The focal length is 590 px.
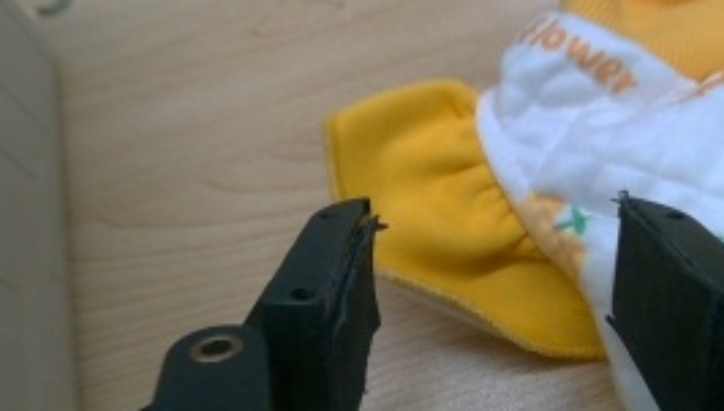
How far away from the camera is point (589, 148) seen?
0.114 metres

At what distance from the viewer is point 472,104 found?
0.130 m

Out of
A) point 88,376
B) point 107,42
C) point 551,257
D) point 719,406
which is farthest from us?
point 107,42

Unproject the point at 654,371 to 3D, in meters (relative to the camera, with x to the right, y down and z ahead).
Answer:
(0.043, 0.024, 0.081)

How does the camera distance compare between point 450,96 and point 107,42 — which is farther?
point 107,42

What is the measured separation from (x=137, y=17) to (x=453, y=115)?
0.132 m

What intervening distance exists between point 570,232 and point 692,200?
0.025 metres

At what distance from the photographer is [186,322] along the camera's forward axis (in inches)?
6.02

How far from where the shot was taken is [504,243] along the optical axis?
4.72 inches

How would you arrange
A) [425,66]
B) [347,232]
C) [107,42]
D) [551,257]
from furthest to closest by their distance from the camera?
[107,42] > [425,66] > [551,257] > [347,232]

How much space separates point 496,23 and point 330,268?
13.3cm

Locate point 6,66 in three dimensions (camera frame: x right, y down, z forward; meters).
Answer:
(-0.091, -0.036, 0.165)

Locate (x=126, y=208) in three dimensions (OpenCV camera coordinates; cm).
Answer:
(-6.4, 0.1, 17.3)

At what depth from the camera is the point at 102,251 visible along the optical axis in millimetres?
167

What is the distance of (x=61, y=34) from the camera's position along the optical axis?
0.698ft

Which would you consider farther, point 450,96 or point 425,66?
point 425,66

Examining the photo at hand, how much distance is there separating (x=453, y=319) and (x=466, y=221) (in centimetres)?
3.2

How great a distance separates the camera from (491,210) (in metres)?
0.122

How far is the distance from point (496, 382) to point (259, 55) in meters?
0.124

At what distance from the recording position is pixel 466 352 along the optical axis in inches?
5.37

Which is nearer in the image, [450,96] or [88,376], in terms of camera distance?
[450,96]

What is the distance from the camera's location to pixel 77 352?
0.154 meters

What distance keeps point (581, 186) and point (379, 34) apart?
0.099 metres
